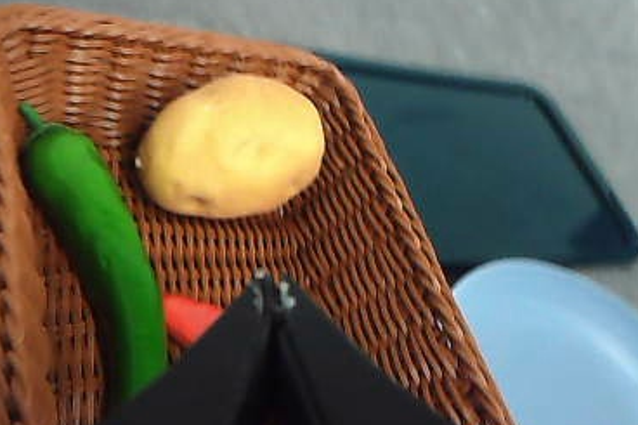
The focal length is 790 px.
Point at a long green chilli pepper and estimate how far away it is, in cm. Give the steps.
Pixel: (96, 240)
Edge pixels: (68, 255), (138, 230)
Apparent size = sqrt((138 - 68)^2 + (255 - 230)^2) = 74 px
Actual size: about 3.0 cm
Depth = focal length * actual size / apparent size = 790 * 3.0 / 74 = 32.0 cm
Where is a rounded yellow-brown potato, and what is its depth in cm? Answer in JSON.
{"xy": [229, 144], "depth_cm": 33.2}
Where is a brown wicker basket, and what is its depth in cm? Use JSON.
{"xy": [0, 248], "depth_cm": 26.1}
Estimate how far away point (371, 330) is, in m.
0.351
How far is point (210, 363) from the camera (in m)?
0.098
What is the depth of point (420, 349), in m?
0.335
